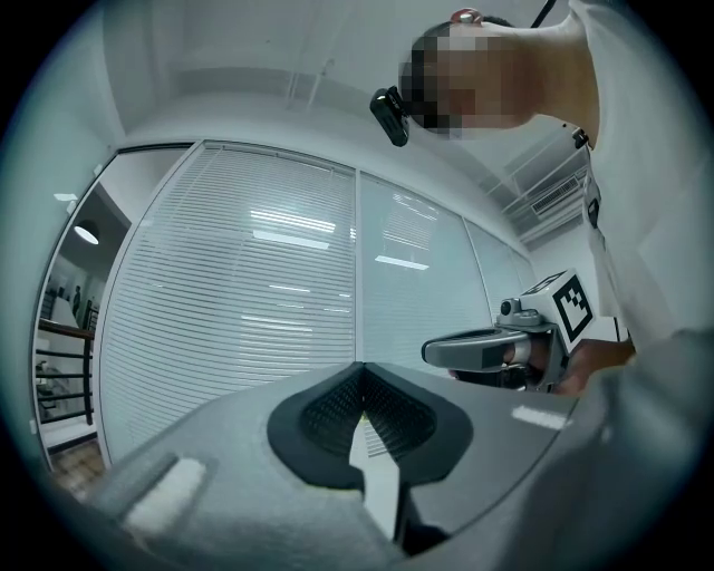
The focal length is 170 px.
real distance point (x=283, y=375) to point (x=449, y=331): 84.7 cm.
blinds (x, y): (x=257, y=290)
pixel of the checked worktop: No checked worktop visible.
